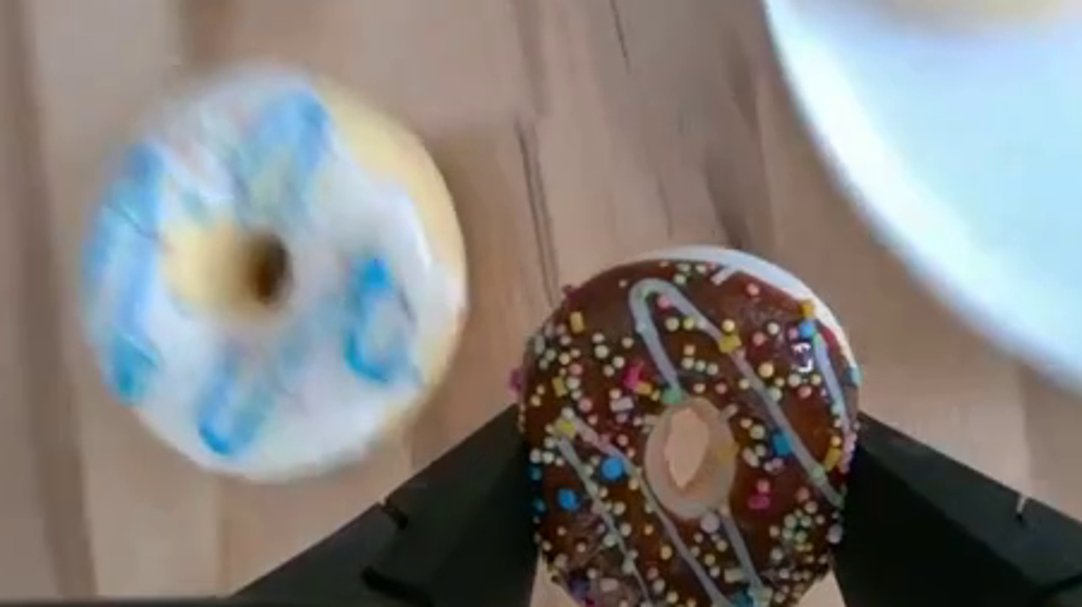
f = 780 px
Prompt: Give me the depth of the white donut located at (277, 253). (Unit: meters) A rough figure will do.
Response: Around 0.16 meters

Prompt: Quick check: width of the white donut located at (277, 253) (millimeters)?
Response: Around 80 millimeters

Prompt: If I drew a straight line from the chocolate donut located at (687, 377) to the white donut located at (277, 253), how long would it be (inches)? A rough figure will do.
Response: Around 4 inches

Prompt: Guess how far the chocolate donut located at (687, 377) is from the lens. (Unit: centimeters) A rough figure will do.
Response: Around 9 centimeters

